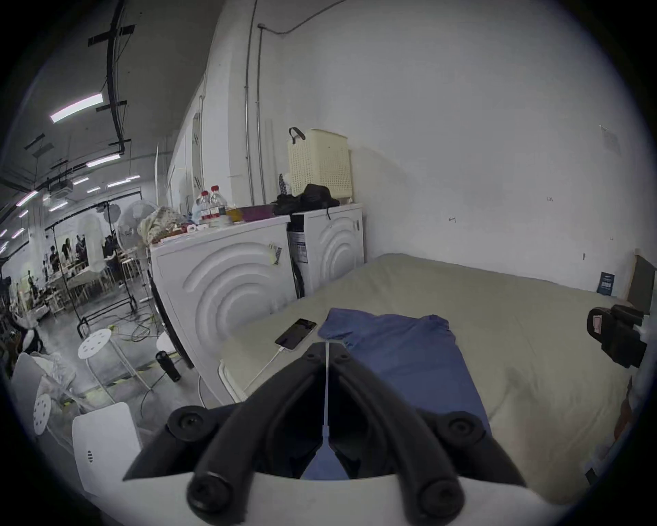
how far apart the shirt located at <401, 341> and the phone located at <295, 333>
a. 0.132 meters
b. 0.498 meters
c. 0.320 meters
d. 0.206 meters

c

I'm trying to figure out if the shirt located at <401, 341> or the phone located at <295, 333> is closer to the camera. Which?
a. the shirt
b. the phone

a

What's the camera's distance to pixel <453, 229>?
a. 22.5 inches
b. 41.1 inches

b

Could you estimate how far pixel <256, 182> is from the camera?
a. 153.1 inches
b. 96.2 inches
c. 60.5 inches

c

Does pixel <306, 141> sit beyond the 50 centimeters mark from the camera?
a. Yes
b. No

a

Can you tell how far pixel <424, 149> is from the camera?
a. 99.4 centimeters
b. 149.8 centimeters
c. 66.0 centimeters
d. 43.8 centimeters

a

